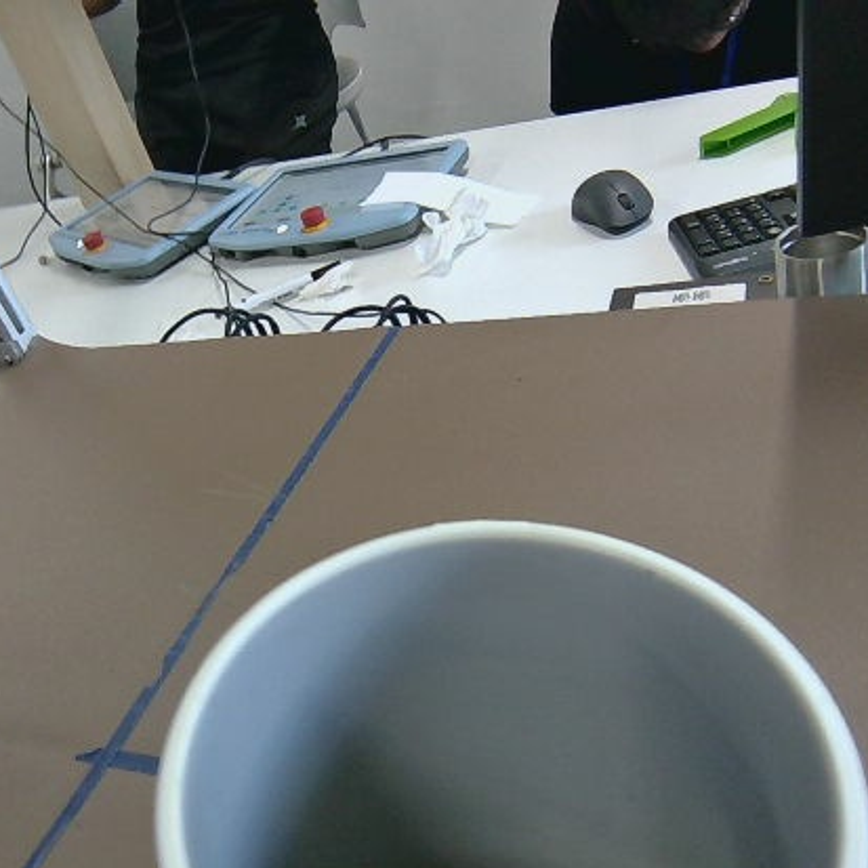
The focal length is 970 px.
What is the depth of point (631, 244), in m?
0.95
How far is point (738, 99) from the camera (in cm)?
115.4
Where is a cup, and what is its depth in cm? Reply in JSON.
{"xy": [524, 709], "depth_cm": 14.7}
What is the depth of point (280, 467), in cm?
65.1
